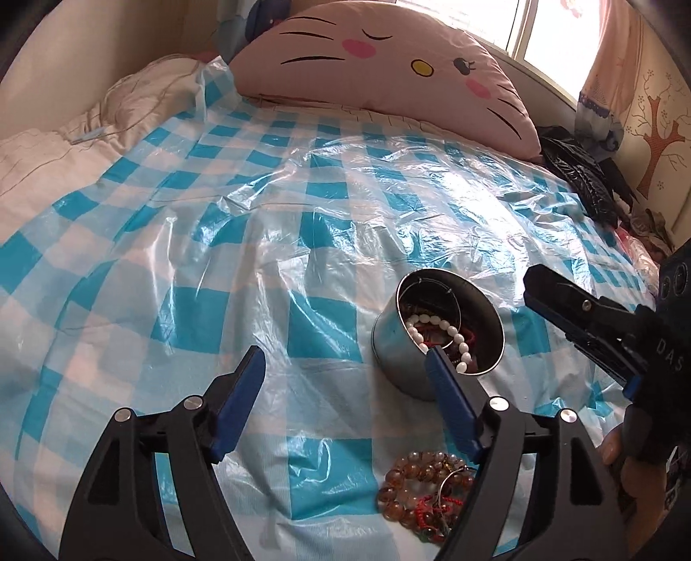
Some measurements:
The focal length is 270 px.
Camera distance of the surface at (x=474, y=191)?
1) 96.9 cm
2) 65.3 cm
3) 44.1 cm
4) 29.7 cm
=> 3) 44.1 cm
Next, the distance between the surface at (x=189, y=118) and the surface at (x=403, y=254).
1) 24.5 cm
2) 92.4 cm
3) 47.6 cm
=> 3) 47.6 cm
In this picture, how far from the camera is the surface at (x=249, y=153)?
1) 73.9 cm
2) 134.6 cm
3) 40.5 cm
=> 3) 40.5 cm
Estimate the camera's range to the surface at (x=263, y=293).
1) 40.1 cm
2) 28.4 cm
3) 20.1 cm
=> 3) 20.1 cm
